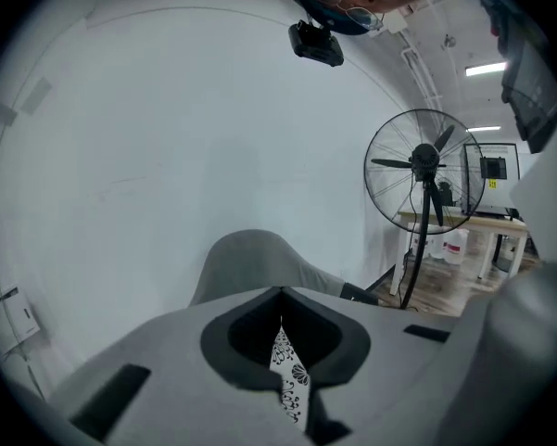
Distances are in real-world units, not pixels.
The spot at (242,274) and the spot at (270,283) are 105 millimetres apart.
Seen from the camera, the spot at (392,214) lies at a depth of 778 millimetres.
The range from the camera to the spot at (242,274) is 437 millimetres.
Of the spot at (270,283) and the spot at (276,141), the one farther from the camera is the spot at (276,141).
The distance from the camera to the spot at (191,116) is 393 millimetres.
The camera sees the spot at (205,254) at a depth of 481 millimetres.
